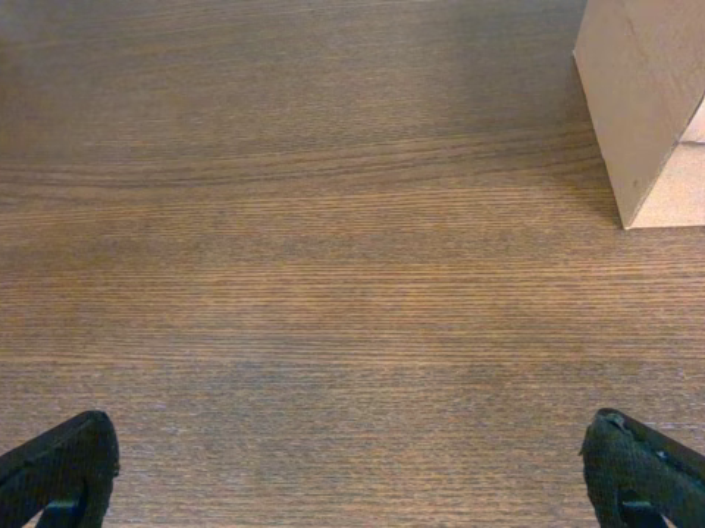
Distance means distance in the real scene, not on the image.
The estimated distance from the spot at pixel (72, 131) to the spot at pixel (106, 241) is 0.110 meters.
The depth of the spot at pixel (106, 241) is 0.268 meters.
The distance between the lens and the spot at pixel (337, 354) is 0.212 meters.
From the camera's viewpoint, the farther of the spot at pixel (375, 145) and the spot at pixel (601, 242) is the spot at pixel (375, 145).
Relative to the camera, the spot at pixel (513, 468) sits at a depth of 0.178 meters.
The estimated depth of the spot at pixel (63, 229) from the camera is 0.277 meters.
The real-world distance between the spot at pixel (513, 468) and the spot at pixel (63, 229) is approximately 0.268 meters.
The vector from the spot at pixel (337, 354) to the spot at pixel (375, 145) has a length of 0.127 meters.
